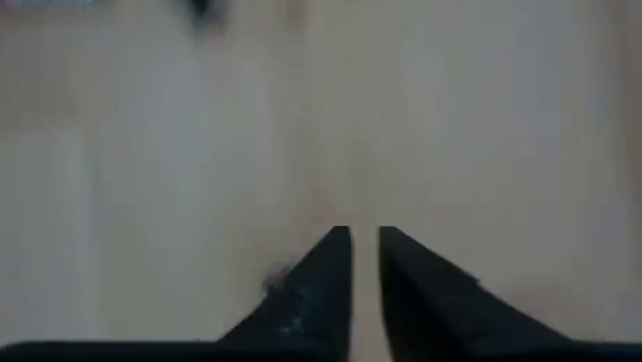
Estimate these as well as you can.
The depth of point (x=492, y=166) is 6.7 inches.
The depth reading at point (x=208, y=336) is 6.8 inches.
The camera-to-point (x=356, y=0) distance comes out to 6.8 inches.
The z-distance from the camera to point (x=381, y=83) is 6.7 inches.
